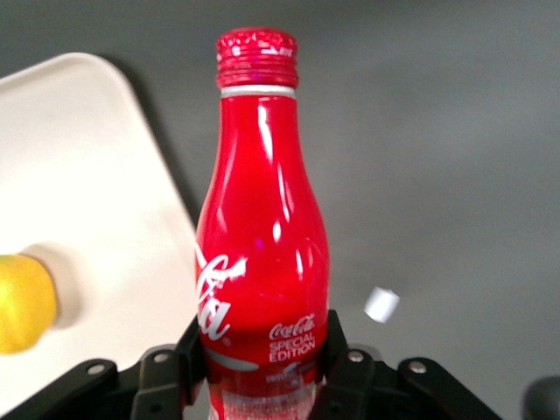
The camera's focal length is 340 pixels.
Ranking pixel (425, 250) and pixel (254, 112) by depth, the farther comes out as pixel (425, 250).
In the comparison between pixel (377, 337) and pixel (208, 88), the closer to the camera is pixel (208, 88).
In camera coordinates, pixel (58, 123) has a depth of 10.2 in.
